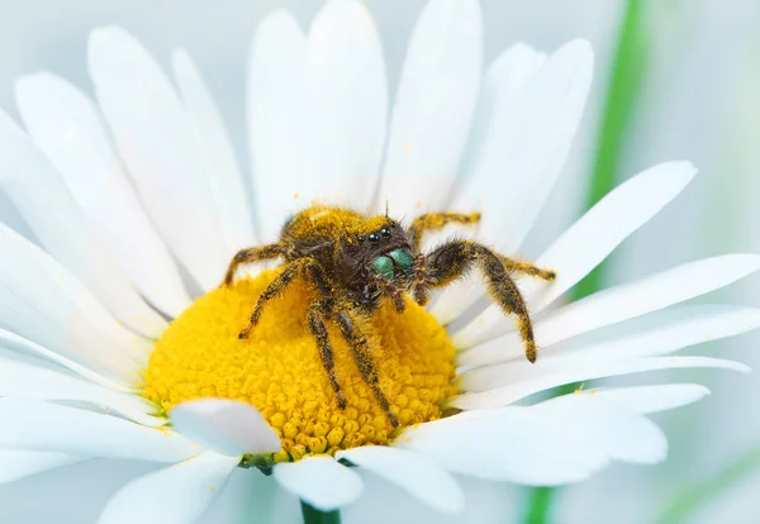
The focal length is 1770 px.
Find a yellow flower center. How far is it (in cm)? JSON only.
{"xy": [300, 367], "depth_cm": 8.8}
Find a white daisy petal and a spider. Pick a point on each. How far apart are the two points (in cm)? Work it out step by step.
White daisy petal: at (576, 377), depth ≈ 8.1 cm
Spider: at (376, 276), depth ≈ 8.9 cm
Gap in the image plane ≈ 1.0 cm
Depth gap = 8.9 - 8.1 = 0.8 cm
Distance = sqrt(gap in the image plane^2 + depth gap^2) = sqrt(1.0^2 + 0.8^2) = 1.3 cm
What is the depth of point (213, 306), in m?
0.095
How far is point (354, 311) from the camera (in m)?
0.089
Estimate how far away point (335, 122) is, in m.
0.108
